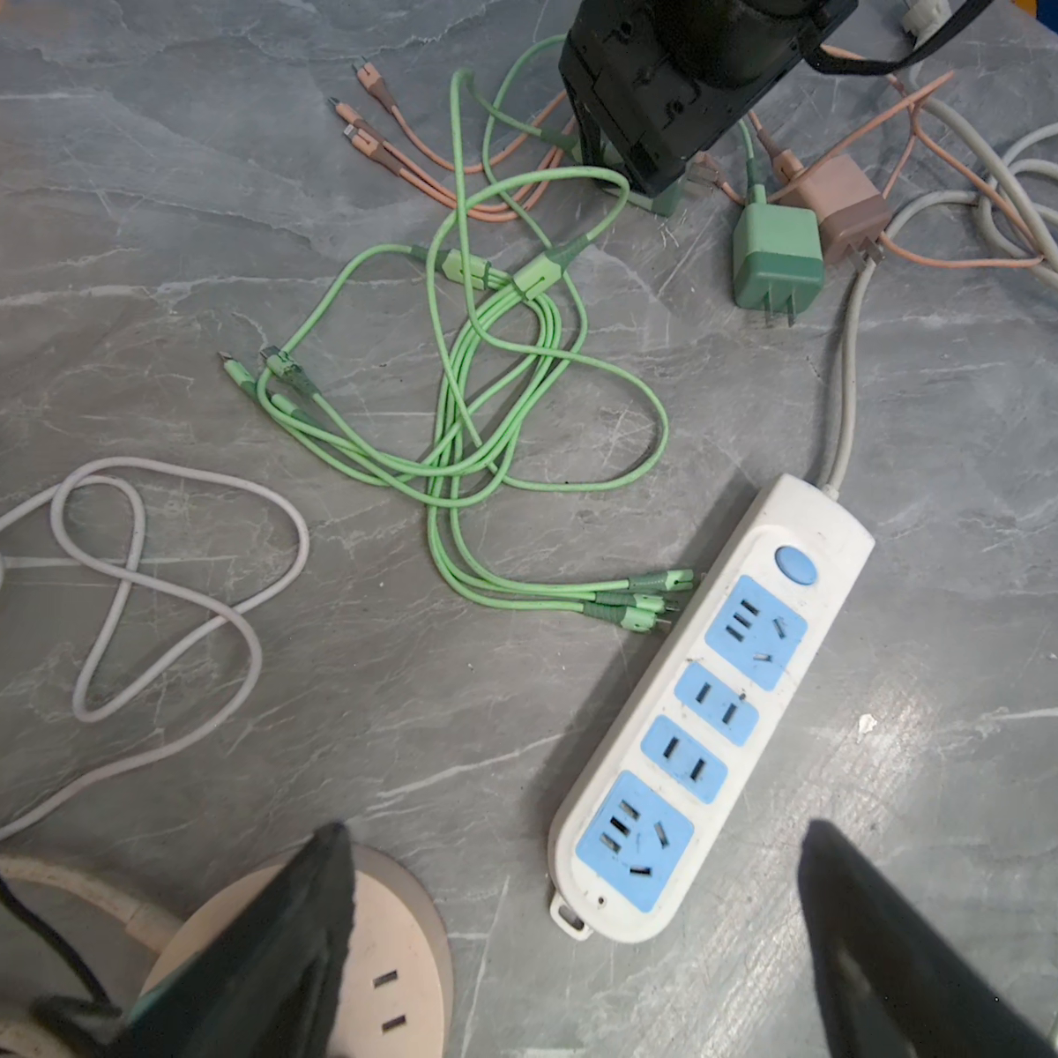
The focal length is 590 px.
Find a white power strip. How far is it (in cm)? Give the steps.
Position in the image: (715, 705)
Opposite edges: (640, 682), (763, 749)
Span in the image = sqrt((763 - 640)**2 + (749 - 682)**2) = 140 px
Physical span ~ 5.4 cm
Distance from the camera = focal length * physical span / span in the image = 590 * 5.4 / 140 = 22.8 cm
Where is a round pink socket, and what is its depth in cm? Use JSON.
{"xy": [395, 972], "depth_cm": 20.1}
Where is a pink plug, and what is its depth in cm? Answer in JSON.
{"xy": [841, 205], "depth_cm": 32.0}
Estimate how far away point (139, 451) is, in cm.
27.1
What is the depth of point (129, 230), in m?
0.302
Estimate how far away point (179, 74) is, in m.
0.333
